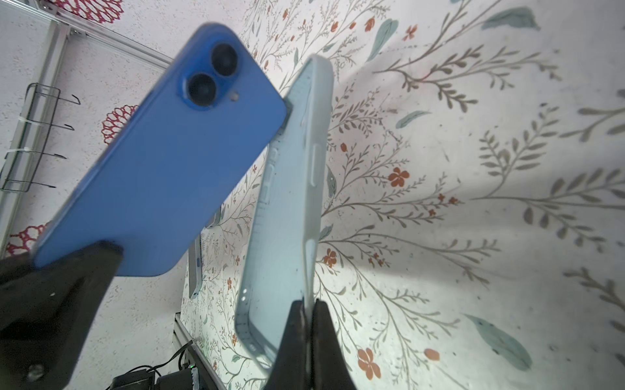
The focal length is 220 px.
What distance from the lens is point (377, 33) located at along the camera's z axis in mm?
188

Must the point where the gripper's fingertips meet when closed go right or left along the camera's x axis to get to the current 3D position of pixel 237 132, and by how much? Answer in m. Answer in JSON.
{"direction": "left", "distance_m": 0.044}

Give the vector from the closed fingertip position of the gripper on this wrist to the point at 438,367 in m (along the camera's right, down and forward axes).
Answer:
(0.071, 0.041, 0.025)

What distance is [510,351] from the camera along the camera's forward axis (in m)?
0.099

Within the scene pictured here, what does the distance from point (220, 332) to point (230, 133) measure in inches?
14.26

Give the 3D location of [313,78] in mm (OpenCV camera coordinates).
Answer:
(1, -48, 101)

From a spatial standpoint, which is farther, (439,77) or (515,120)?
(439,77)

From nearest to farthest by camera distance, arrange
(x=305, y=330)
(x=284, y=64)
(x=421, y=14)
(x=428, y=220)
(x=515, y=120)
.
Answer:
(x=305, y=330), (x=515, y=120), (x=428, y=220), (x=421, y=14), (x=284, y=64)

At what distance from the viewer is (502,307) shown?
0.103 m

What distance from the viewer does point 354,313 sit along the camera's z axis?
166 millimetres

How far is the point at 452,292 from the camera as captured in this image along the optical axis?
0.390 feet

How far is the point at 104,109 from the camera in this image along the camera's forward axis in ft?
2.039

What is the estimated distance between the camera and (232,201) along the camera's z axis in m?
0.403

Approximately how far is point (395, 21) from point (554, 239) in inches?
6.76

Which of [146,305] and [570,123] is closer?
[570,123]

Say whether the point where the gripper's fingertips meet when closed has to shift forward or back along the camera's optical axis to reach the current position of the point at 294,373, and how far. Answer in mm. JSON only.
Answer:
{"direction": "back", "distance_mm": 35}

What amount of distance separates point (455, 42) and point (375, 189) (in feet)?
0.331

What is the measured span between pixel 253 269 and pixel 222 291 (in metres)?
0.301

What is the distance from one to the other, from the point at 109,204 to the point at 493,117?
0.205 meters

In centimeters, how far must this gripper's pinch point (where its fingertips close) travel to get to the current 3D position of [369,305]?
8.1

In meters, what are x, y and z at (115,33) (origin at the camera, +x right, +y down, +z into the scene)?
(-0.571, -0.426, 0.635)

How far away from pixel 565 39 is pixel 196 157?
0.623 feet

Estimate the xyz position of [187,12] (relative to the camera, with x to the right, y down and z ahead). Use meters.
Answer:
(-0.328, -0.441, 0.579)

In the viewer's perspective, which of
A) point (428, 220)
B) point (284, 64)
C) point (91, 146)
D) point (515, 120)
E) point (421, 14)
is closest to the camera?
point (515, 120)

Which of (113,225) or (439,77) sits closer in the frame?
(113,225)

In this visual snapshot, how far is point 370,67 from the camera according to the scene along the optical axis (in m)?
0.188

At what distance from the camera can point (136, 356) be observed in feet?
1.924
